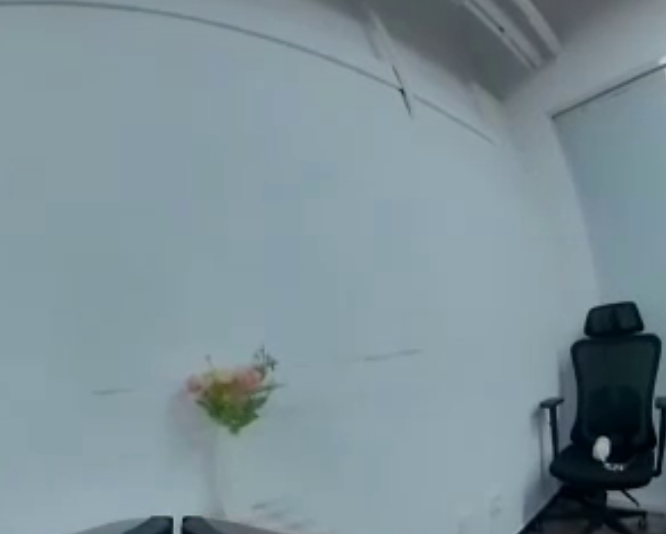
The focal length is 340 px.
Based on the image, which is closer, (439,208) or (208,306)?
(208,306)

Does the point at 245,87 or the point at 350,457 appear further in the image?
the point at 245,87

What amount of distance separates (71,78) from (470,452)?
1.791 meters

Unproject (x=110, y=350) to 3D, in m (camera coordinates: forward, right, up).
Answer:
(0.566, -0.427, -0.155)

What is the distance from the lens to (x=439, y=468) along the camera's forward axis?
45.19 inches

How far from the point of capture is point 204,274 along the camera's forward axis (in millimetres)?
751

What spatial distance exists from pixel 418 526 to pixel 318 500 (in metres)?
0.493

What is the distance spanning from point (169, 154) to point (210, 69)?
36.1cm

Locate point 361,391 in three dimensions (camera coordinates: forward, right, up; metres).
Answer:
(0.973, 0.093, -0.342)

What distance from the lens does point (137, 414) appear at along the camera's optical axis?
1.854 ft

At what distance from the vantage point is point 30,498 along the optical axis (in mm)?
373

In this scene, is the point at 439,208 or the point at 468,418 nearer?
the point at 468,418

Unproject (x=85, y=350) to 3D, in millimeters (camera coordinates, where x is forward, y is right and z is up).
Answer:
(533, -466, -149)

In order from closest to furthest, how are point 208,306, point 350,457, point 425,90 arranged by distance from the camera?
point 208,306, point 350,457, point 425,90

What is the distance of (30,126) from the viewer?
0.579m

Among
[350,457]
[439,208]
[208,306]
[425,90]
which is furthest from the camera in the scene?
[425,90]

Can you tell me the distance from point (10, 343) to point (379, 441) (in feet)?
3.263

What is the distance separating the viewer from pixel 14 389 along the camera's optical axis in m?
0.420

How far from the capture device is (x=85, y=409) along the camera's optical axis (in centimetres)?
49.9

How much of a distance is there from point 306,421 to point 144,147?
0.789 meters

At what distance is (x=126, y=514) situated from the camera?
48.5cm

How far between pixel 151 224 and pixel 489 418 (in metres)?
1.473

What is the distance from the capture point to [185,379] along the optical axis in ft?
2.142
